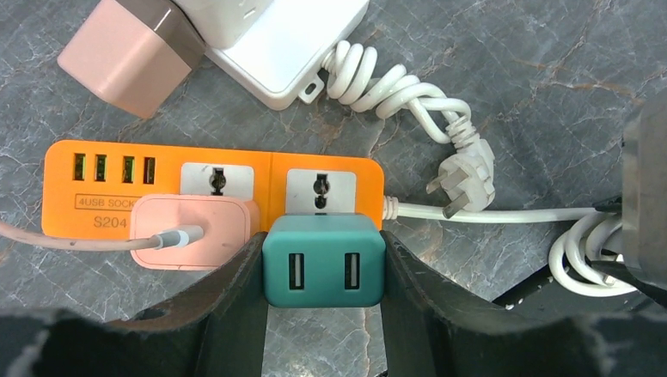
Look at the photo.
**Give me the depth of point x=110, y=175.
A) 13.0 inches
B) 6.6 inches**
B)

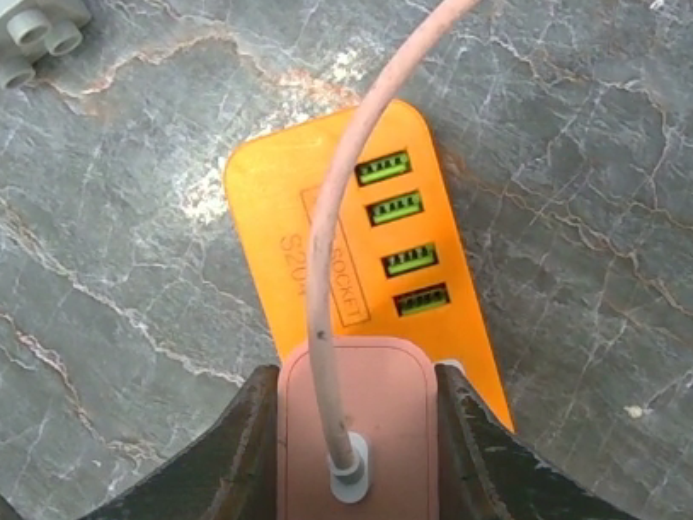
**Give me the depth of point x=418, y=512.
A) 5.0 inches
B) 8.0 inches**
A)

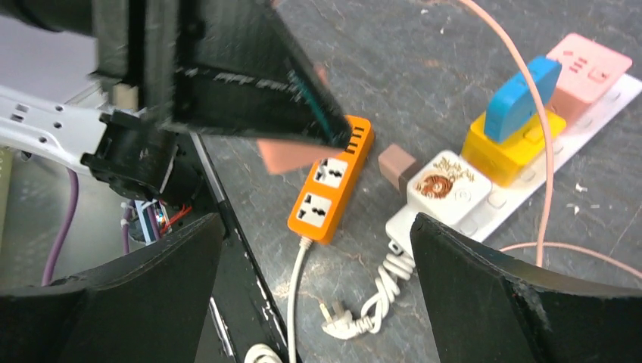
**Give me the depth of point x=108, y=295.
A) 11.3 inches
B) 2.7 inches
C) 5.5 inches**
B)

